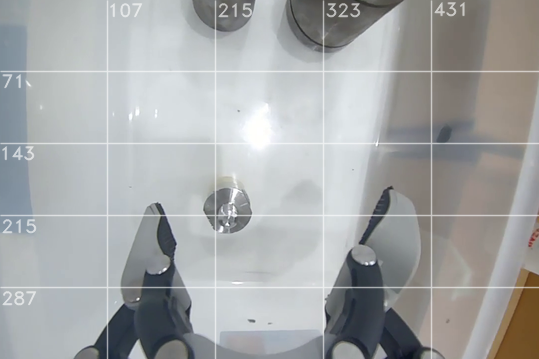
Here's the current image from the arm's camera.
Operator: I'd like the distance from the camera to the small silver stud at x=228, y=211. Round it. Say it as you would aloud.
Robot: twelve centimetres
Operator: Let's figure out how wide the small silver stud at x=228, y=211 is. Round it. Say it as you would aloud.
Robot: two centimetres
